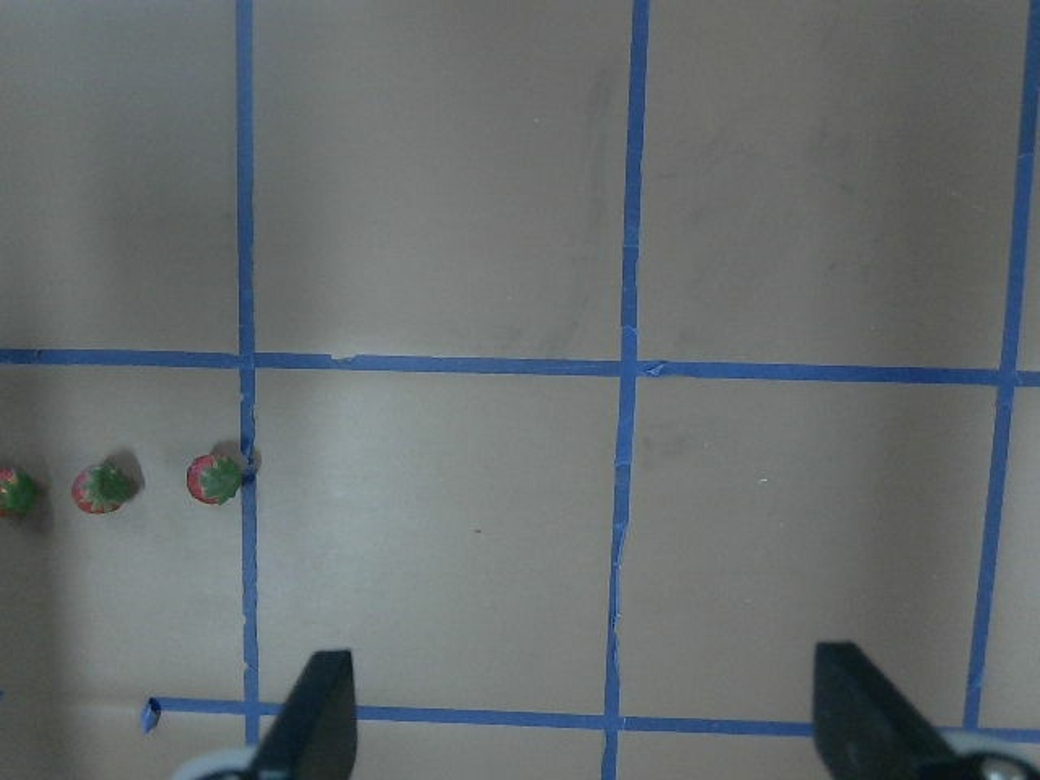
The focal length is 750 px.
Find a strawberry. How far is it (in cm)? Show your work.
Location: (215, 475)
Edge pixels: (214, 455), (214, 502)
Span in pixels = 502 - 455 = 47 px
Real span ~ 2.9 cm
Depth = focal length * real span / span in pixels = 750 * 2.9 / 47 = 46.3 cm
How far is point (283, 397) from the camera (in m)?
0.484
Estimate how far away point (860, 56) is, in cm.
45.0
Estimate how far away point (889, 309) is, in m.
0.466
